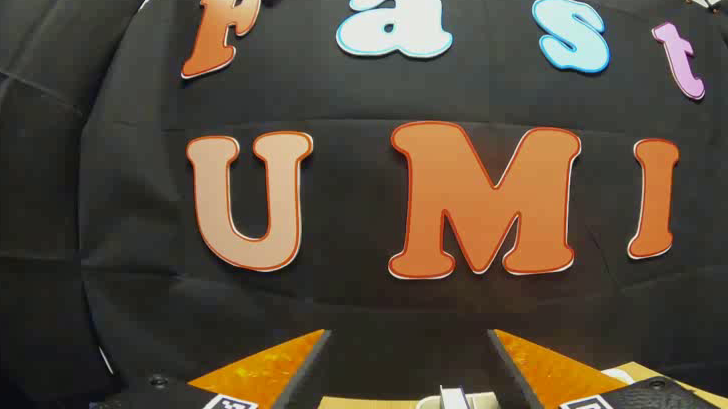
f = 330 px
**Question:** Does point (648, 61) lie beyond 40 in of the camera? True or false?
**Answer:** false

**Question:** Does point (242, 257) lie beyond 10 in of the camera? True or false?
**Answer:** true

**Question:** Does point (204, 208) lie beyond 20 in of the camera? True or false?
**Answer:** true

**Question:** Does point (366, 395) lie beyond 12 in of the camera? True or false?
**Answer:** true

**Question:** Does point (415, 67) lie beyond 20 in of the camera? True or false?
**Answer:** true

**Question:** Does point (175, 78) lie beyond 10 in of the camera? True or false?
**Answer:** true

